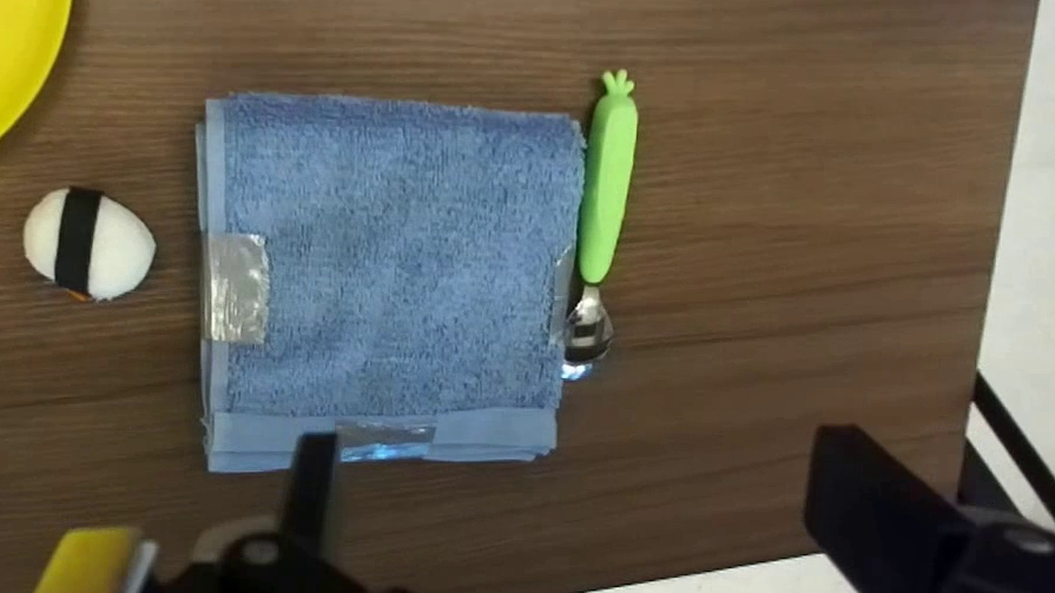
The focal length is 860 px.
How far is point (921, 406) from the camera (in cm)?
49.5
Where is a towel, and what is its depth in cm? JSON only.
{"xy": [406, 202], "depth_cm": 37.2}
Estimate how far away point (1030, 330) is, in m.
1.460
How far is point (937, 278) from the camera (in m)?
0.470
